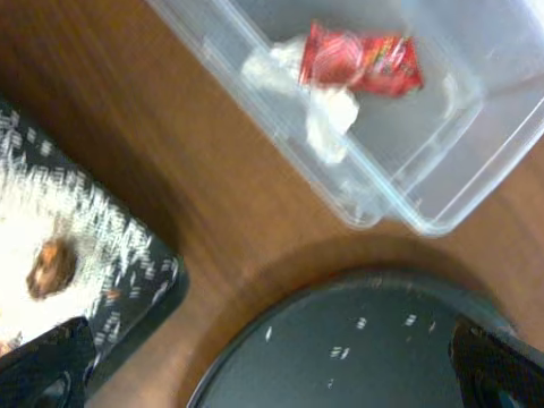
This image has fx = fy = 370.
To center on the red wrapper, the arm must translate right.
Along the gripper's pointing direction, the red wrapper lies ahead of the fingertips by 10.5 inches.
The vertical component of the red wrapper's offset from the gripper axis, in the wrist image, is 1.7 inches up.
